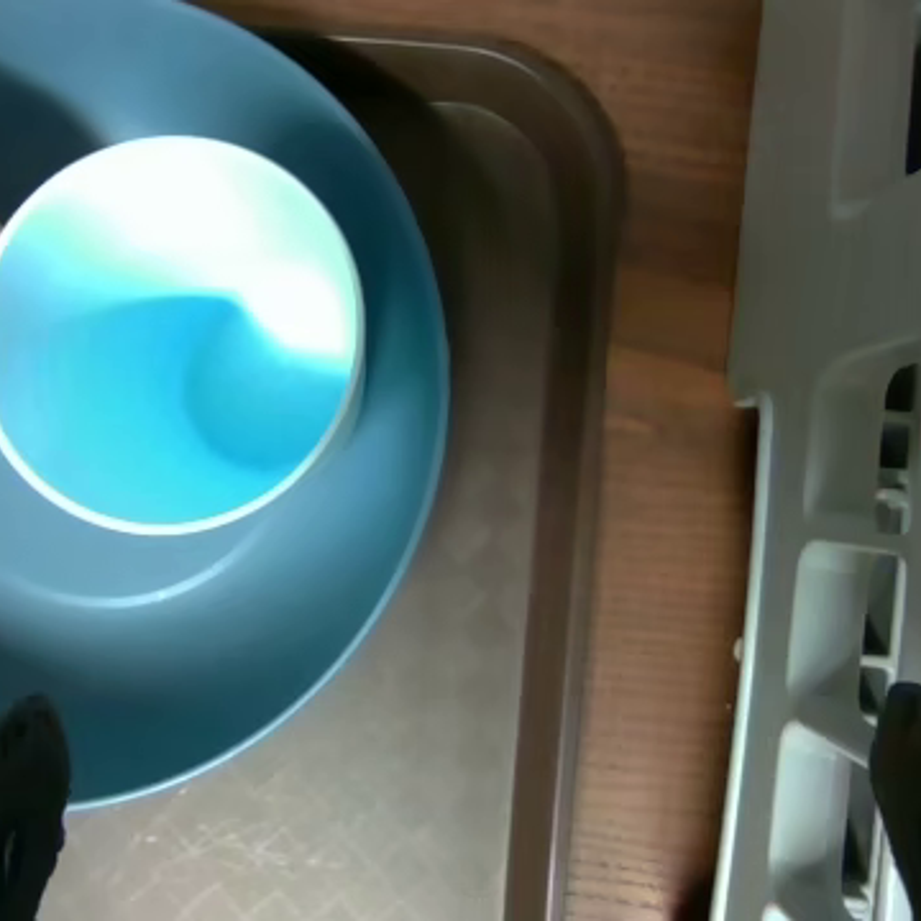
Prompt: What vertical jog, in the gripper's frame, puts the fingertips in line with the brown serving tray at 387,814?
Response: Down: 0.120 metres

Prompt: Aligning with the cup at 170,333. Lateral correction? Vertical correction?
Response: Left: 0.077 metres and up: 0.008 metres

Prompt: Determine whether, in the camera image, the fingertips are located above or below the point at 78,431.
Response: Below

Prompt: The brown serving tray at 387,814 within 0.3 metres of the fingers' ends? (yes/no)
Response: Yes

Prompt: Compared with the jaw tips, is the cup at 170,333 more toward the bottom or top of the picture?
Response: Top

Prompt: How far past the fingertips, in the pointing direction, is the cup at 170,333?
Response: Roughly 0.145 metres

